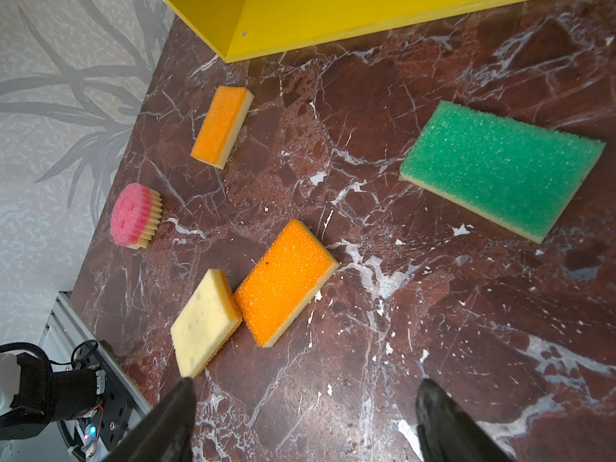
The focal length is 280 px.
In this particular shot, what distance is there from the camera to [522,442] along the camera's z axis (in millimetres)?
187

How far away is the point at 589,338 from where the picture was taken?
0.598 feet

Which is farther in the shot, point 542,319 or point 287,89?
point 287,89

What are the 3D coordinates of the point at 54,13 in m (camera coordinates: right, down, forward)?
(-0.507, -0.405, 0.547)

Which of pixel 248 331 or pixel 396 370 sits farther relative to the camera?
pixel 248 331

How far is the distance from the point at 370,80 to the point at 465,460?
1.087 ft

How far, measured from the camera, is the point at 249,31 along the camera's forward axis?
1.492 feet

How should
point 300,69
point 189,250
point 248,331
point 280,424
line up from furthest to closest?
point 189,250 > point 300,69 > point 248,331 > point 280,424

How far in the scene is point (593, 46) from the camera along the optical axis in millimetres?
218

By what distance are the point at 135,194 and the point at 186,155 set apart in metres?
0.11

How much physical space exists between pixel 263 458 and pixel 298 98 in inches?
15.34

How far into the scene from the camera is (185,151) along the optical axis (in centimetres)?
49.5

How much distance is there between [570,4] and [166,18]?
0.82 meters

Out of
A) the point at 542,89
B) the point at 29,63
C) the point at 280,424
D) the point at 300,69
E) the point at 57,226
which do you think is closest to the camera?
the point at 542,89

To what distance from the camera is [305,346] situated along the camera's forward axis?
0.28 m

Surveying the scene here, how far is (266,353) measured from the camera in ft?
1.01

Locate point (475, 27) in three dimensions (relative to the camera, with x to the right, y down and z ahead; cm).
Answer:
(16.0, -18.2, 27.0)

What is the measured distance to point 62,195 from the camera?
613 mm

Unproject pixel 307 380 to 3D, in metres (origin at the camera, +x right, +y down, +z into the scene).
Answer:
(-0.001, 0.137, 0.275)

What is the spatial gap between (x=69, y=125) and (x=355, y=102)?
641mm

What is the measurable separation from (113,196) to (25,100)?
224 millimetres

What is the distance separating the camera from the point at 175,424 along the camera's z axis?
0.08 meters
